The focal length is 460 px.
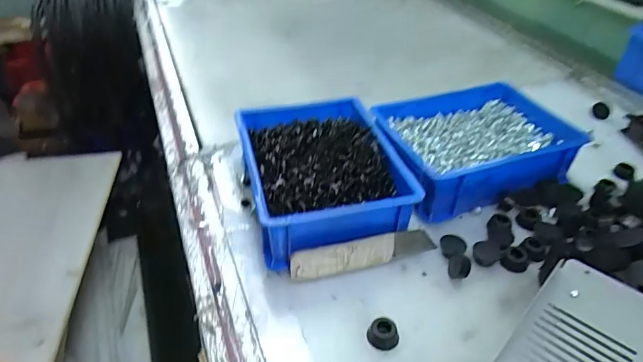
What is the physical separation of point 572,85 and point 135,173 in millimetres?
928

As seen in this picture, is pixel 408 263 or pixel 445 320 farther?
pixel 408 263

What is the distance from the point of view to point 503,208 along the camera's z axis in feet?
1.536

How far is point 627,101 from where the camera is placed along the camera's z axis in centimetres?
66.6

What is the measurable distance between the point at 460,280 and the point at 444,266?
2.0 cm

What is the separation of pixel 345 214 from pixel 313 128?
0.420ft

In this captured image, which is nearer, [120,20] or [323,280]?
[323,280]

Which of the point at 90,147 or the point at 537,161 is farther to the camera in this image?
the point at 90,147

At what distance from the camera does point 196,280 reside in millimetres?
399

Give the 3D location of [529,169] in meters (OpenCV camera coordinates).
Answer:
(0.213, -0.011, 0.467)

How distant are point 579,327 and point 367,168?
21.0 centimetres

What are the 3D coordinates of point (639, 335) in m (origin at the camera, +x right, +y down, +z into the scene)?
(0.216, 0.105, 0.311)

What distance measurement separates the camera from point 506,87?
0.559 m

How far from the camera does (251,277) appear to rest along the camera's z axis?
406 mm

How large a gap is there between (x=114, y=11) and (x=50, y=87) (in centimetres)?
22.1

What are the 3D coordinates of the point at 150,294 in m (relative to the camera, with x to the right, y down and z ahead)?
(-0.557, 0.372, 1.491)

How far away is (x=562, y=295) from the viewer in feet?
1.103

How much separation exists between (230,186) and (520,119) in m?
0.345

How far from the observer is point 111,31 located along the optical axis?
95.8 centimetres

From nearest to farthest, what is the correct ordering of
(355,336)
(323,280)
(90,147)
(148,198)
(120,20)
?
(355,336), (323,280), (120,20), (90,147), (148,198)

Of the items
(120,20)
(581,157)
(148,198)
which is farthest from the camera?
(148,198)

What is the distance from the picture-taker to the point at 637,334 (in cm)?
31.1

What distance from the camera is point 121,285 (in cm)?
109.5
